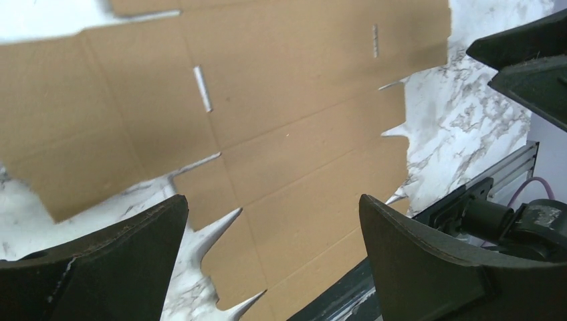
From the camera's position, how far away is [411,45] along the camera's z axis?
307mm

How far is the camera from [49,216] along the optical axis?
0.519ft

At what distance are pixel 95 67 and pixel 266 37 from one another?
11.0cm

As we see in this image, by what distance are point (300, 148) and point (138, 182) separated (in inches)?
5.07

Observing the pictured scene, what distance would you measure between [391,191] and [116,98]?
300 mm

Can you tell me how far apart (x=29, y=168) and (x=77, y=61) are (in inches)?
2.38

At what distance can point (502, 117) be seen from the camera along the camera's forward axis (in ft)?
1.65

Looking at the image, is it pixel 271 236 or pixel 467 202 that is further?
pixel 467 202

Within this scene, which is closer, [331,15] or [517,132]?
[331,15]

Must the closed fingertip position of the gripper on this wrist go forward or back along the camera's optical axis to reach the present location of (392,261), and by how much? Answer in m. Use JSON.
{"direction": "back", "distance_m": 0.046}

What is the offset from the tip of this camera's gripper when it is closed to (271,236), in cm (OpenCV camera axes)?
(-0.6, 4.5, 10.6)

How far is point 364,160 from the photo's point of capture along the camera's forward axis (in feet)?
1.00

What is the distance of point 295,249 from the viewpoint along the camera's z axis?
10.91 inches

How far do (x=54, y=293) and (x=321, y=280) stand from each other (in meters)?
0.28

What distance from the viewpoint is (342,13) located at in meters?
0.24

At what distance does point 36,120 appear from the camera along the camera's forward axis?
5.72 inches

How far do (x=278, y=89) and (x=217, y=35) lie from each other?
0.193 ft

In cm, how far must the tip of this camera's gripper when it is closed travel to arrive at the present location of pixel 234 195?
8.1

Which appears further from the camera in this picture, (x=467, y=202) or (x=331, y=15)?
(x=467, y=202)

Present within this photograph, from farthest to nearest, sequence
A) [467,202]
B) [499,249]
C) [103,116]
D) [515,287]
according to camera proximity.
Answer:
[467,202] > [499,249] > [103,116] > [515,287]

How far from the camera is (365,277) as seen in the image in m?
0.36

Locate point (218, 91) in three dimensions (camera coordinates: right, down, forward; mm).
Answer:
(-46, -49, 197)

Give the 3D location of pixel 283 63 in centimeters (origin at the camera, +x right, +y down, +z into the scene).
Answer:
(-0.2, -7.6, 22.1)

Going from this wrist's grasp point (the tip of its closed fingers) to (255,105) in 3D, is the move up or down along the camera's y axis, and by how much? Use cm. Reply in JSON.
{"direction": "up", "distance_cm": 6.2}

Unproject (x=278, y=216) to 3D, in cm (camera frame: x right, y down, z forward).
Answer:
(-0.7, 4.6, 25.4)

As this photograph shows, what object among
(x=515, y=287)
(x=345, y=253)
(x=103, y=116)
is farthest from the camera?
(x=345, y=253)

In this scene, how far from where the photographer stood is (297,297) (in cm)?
29.6
